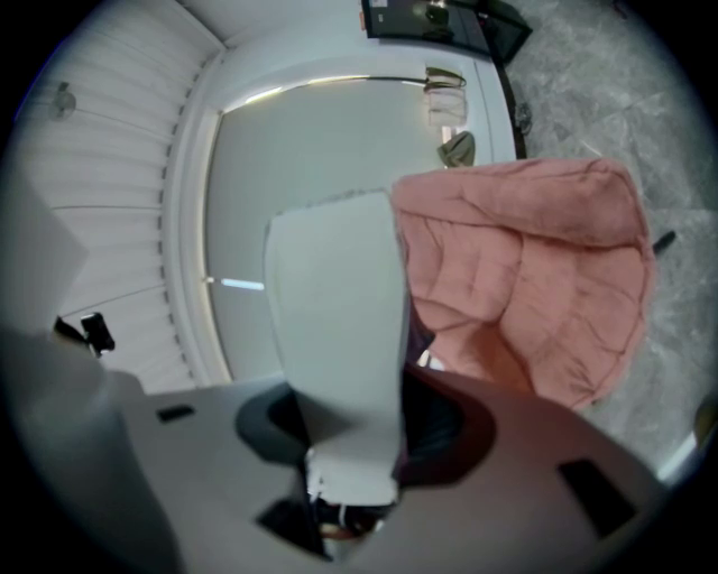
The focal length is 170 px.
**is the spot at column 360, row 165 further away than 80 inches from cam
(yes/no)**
No

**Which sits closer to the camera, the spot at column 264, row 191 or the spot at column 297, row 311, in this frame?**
The spot at column 297, row 311

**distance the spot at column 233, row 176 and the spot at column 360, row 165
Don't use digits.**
Forty-three inches

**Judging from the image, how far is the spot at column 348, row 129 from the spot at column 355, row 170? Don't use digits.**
Fourteen inches

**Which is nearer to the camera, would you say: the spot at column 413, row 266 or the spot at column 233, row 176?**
The spot at column 413, row 266

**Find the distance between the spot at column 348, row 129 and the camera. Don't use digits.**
Thirty-seven inches

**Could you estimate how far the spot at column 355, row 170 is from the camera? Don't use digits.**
Forty inches

